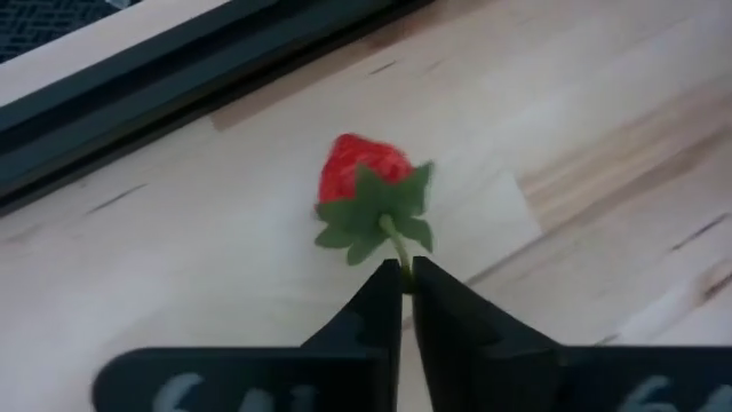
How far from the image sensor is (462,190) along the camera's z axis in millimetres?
132

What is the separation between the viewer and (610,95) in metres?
0.14

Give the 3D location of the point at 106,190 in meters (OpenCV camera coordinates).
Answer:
(-0.087, -0.006, 0.122)

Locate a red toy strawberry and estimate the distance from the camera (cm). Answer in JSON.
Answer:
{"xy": [360, 172], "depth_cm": 10.9}

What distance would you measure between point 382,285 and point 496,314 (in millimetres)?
26

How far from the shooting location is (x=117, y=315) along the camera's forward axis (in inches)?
4.71

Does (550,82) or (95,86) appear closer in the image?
(95,86)

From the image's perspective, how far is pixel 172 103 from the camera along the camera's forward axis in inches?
4.45

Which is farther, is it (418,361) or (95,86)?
(418,361)

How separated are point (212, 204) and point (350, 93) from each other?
0.06 meters

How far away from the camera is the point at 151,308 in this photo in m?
0.12

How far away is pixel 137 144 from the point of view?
121mm

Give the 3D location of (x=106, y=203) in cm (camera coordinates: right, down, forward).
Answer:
(-8.7, -0.2, 12.2)

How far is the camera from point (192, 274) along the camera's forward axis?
12.3cm

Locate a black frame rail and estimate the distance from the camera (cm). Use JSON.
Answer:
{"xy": [172, 93], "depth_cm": 11.1}

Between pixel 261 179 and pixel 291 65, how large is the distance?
4.0 cm

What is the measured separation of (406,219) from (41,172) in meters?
0.11

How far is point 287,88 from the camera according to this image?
129mm
